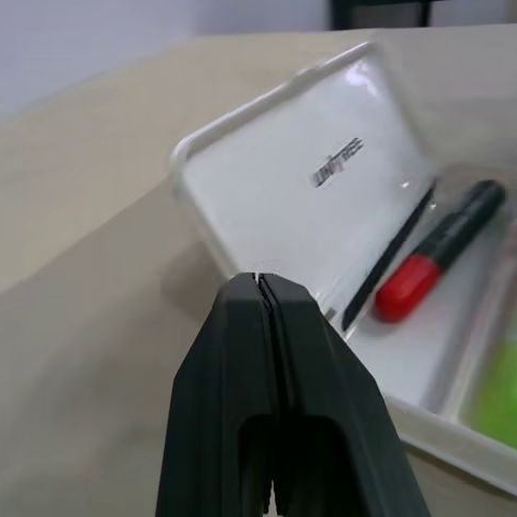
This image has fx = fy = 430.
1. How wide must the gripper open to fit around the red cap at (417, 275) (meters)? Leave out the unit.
0.017
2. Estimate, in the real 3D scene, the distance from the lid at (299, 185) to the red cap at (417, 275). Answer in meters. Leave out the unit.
0.072
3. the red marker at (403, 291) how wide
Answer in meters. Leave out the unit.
0.018
